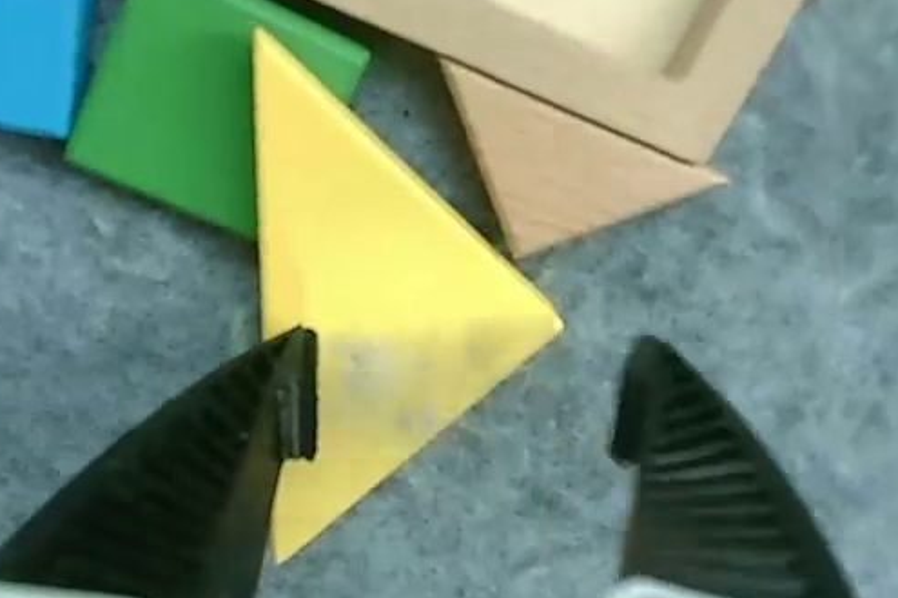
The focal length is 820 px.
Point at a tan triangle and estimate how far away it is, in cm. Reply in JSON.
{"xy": [559, 171], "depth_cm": 12.3}
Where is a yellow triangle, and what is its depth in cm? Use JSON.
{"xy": [369, 289], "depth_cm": 12.2}
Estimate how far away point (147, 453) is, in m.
0.093
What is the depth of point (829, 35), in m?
0.124
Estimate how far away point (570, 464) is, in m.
0.147
